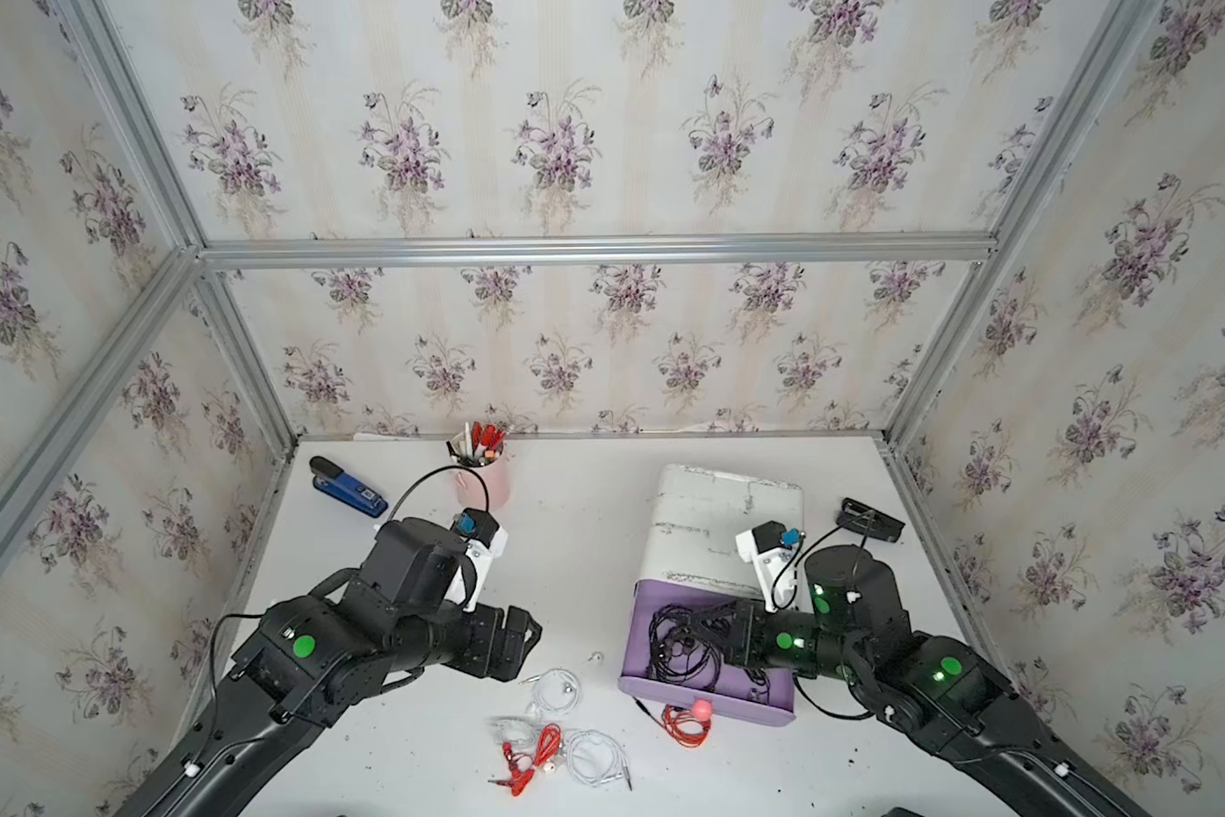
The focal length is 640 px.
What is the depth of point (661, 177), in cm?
92.2
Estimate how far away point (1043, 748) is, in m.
0.47
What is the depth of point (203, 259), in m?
0.94
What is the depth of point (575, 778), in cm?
83.1
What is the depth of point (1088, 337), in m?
0.84
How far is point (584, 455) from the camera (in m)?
1.20
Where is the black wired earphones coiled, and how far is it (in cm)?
(758, 676), 76.7 cm
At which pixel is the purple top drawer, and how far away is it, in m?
(664, 657), 0.770 m
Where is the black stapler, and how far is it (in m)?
(853, 514), 1.093 m
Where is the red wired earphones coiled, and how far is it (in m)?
(690, 726), 0.881 m
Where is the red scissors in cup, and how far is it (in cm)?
(488, 437), 106.2 cm
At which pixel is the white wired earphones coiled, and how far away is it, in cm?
(594, 756), 85.2 cm
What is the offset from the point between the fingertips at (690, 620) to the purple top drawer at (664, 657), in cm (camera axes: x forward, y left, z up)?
5.3, 2.2, -5.4
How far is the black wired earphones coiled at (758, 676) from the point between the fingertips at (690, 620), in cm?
12.8
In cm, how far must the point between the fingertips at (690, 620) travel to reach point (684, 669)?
5.5
